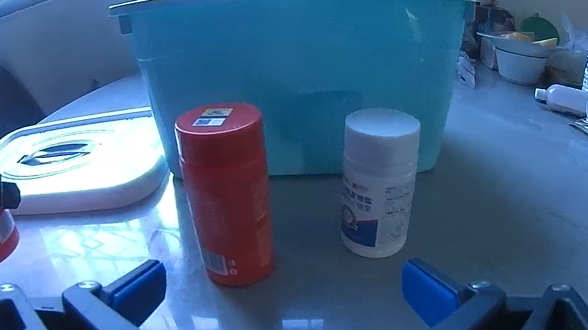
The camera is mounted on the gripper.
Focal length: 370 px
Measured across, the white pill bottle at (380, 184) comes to 45 millimeters.
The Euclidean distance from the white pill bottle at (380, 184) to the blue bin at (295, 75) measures 120 millimeters.
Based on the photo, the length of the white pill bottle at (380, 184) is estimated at 100 millimeters.
